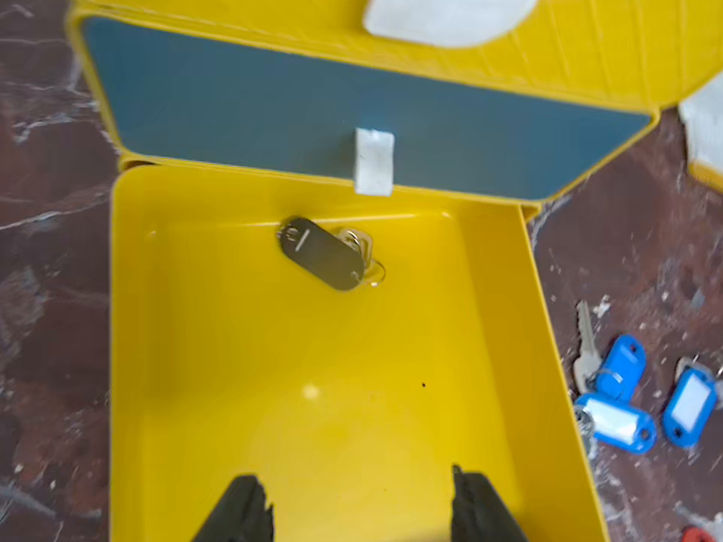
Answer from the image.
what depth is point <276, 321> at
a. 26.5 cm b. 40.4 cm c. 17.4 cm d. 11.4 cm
a. 26.5 cm
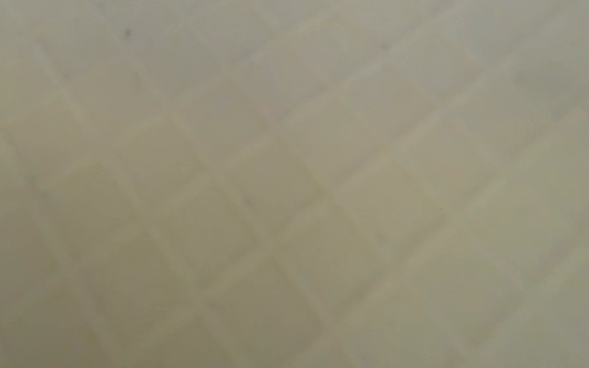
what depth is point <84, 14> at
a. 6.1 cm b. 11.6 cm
a. 6.1 cm
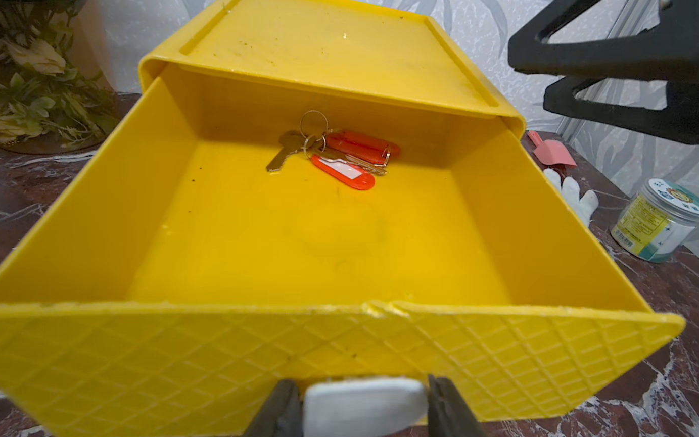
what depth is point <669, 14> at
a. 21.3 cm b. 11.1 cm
b. 11.1 cm
